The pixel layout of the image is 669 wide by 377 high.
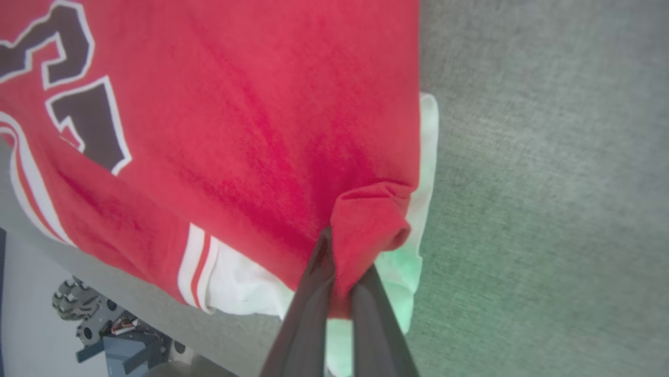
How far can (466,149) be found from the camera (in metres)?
0.10

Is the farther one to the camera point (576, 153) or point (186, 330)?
point (186, 330)

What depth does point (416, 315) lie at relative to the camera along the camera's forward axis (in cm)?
11.5

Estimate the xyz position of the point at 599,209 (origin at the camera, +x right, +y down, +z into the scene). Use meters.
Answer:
(0.097, 0.008, 0.091)

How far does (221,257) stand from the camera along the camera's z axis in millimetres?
127

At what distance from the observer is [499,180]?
0.10 meters

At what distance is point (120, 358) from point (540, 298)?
0.36 m

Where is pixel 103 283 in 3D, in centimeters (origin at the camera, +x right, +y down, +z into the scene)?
(-15.6, 6.5, 16.8)

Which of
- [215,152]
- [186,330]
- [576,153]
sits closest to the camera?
[576,153]

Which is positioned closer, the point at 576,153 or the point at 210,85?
the point at 576,153

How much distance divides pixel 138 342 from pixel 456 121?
13.49 inches

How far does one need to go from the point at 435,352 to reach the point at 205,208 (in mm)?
124

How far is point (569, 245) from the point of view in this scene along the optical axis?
0.312 feet

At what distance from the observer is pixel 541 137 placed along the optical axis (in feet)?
0.31

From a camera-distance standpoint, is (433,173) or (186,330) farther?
(186,330)

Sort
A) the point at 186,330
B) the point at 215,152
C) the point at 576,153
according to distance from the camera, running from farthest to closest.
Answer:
1. the point at 186,330
2. the point at 215,152
3. the point at 576,153

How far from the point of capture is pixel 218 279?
0.13 metres

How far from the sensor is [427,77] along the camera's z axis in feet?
0.33

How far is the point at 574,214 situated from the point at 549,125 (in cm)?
3.4

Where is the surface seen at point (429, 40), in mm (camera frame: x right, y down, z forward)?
(37, -56, 99)

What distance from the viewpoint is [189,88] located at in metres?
0.12

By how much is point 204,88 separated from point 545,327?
0.18 meters

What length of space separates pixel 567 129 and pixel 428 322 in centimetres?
9.4
